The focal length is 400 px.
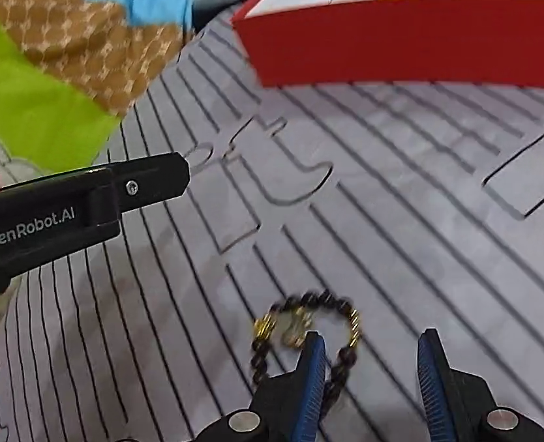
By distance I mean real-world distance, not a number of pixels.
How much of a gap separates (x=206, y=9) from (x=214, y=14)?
0.61 inches

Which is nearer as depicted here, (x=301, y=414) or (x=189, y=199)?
(x=301, y=414)

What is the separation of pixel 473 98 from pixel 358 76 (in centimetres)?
8.1

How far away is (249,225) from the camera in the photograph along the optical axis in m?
0.228

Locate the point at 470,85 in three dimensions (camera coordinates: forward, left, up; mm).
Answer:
(222, -120, 89)

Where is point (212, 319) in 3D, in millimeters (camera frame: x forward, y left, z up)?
(203, 32, -49)

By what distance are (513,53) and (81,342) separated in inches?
12.54

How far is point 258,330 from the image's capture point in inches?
7.19

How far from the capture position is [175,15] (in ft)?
1.554

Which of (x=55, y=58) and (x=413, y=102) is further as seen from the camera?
(x=55, y=58)

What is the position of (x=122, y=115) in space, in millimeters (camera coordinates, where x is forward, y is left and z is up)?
(472, 191, 131)

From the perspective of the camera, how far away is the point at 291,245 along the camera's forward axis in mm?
208

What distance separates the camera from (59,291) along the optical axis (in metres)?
0.274

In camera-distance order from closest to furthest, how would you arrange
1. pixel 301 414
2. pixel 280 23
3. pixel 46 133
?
pixel 301 414, pixel 280 23, pixel 46 133

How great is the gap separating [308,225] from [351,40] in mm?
124

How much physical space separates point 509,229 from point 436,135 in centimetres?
7.3

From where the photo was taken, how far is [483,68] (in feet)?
0.685

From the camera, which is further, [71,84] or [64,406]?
[71,84]

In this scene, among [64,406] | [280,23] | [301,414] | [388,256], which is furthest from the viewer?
[280,23]

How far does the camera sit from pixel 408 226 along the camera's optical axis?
0.604 ft

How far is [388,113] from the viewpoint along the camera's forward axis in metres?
0.235

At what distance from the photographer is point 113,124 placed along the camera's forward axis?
45.0cm

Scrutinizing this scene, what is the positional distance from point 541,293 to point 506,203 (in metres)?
0.049
